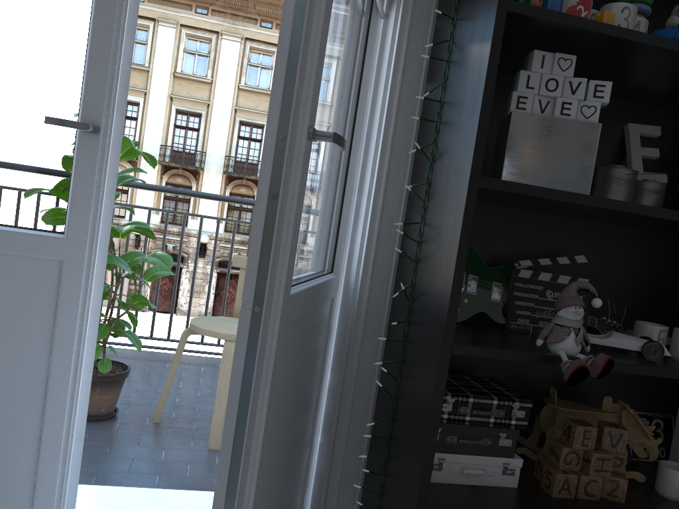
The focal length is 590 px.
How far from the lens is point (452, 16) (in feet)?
4.03

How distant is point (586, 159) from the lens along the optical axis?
1101 mm

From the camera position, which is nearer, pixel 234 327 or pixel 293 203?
pixel 293 203

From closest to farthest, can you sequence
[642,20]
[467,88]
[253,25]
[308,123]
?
[308,123], [467,88], [642,20], [253,25]

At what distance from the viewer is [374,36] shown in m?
1.45

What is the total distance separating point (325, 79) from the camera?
1054 mm

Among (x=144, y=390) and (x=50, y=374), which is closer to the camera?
(x=50, y=374)

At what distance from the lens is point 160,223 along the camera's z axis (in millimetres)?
22888

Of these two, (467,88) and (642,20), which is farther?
(642,20)

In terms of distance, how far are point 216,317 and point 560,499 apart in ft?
5.75

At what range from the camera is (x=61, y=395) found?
1424 mm

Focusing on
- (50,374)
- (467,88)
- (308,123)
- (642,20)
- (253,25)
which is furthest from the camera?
(253,25)

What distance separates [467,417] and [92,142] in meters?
1.05

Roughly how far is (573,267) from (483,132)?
59cm

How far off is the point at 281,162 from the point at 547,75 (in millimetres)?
548

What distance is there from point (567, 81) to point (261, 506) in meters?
0.96

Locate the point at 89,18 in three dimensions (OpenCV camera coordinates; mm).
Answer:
(-585, -564, 1378)

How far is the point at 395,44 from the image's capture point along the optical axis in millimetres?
1360

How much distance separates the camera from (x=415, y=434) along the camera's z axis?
1114 millimetres

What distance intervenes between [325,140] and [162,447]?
1677 millimetres

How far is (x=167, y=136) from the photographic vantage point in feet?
74.3

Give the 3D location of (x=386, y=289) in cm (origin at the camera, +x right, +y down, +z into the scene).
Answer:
(11, 7, 139)

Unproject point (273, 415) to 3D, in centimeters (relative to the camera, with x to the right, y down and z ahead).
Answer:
(-11, 27, 102)
